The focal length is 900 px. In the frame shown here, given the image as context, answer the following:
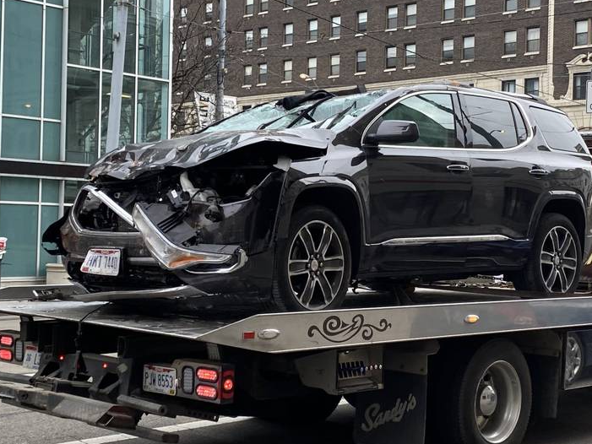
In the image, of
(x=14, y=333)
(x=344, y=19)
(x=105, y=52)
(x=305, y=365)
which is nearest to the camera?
(x=305, y=365)

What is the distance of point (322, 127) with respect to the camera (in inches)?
235

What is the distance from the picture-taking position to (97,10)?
2481 cm

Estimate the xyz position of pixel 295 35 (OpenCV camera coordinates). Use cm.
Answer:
(-6, -1328, 6405)

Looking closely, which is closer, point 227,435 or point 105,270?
point 105,270

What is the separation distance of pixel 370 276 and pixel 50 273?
18.7 meters

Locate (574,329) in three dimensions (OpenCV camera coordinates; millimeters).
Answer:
(2124, 821, 6851)

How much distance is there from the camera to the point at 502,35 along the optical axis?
5344 centimetres

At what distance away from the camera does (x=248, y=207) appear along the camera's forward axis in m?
5.21

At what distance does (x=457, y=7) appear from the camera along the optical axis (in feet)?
182

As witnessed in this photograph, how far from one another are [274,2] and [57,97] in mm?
42735

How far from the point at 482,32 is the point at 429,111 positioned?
4981 cm

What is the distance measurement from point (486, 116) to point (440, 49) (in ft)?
165

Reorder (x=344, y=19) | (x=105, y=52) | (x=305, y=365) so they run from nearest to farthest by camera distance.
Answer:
(x=305, y=365) → (x=105, y=52) → (x=344, y=19)

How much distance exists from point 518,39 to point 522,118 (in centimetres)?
4757

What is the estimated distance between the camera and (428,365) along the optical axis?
19.2 ft

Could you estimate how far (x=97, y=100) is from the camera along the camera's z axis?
24.8 metres

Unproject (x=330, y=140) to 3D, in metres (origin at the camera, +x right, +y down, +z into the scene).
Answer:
(0.22, -0.53, 5.80)

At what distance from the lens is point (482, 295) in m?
7.45

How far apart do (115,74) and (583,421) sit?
12.5 m

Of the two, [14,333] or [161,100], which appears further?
[161,100]

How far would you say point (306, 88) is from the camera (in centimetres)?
6039

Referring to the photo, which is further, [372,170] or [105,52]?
[105,52]
